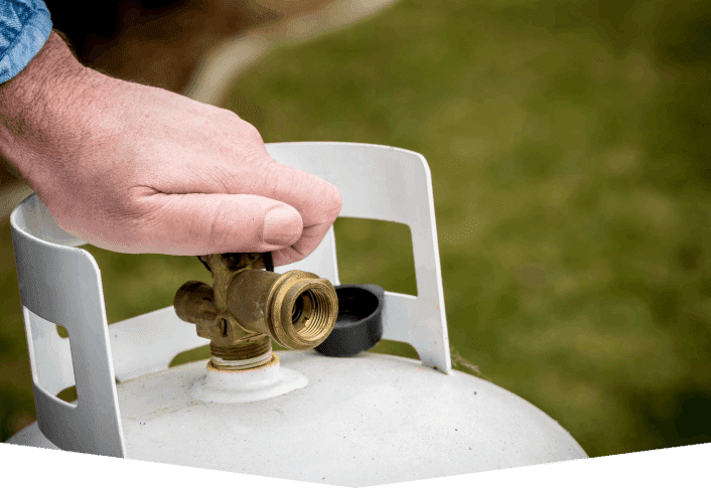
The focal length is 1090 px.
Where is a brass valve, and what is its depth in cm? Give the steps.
Position in the image: (256, 309)
Endpoints: (173, 303), (336, 313)
Apparent span = sqrt((336 - 173)**2 + (313 - 303)**2) = 163 px
True span ~ 7.0 cm
Depth = focal length * true span / apparent span = 1090 * 7.0 / 163 = 46.8 cm
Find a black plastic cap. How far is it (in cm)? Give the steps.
Position in the image: (356, 321)
Endpoints: (338, 356), (373, 285)
Apparent span = sqrt((373 - 338)**2 + (356 - 285)**2) = 79 px
True span ~ 4.0 cm
Depth = focal length * true span / apparent span = 1090 * 4.0 / 79 = 55.2 cm
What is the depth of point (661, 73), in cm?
67.4
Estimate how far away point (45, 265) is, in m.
0.41
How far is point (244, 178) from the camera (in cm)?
45.2
